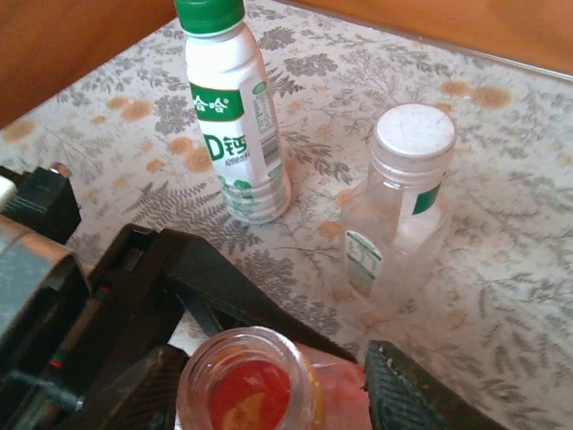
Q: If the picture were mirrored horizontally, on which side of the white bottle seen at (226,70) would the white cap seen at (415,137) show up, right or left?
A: left
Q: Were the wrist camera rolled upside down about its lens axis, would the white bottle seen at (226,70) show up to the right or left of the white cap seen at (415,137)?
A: right
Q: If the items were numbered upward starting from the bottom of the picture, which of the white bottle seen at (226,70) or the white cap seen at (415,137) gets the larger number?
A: the white bottle
